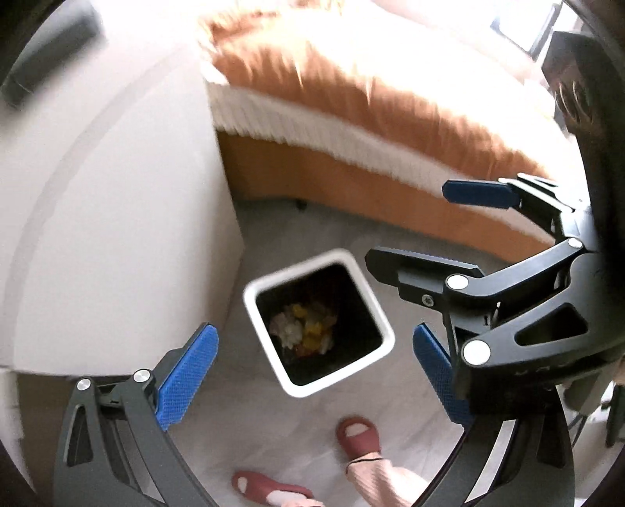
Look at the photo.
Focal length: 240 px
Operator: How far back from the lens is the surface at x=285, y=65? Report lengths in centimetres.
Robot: 32.3 centimetres
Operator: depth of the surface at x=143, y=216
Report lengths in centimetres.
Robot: 18.7 centimetres
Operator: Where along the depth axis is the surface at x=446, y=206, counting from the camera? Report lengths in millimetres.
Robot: 523 millimetres
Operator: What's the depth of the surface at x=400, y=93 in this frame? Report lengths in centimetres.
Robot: 34.1 centimetres
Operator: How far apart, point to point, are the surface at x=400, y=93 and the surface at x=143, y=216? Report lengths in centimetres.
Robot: 44.4 centimetres
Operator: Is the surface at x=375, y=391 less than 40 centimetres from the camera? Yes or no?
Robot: No
